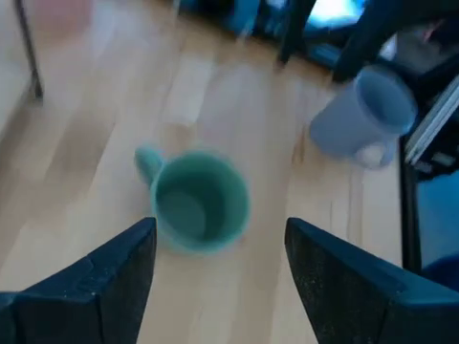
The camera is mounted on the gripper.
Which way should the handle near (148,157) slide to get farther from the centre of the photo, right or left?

left

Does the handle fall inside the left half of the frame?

yes

